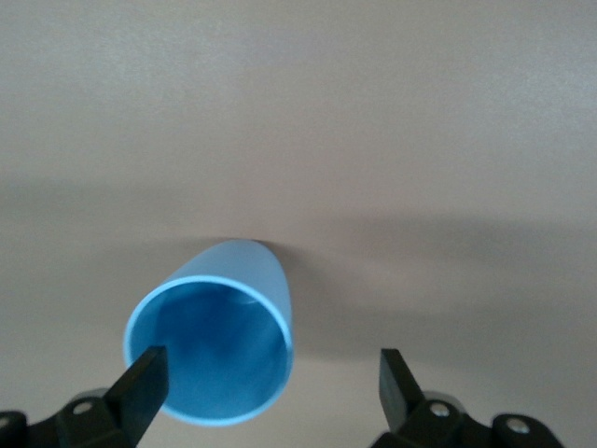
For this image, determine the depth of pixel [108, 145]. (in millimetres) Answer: I'd estimate 252 millimetres.
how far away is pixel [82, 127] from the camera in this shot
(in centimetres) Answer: Approximately 24.9 centimetres.
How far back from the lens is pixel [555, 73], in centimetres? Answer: 22.6 centimetres, roughly.
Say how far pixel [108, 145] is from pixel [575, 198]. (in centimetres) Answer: ~32.4 centimetres
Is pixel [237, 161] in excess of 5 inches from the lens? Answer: Yep.
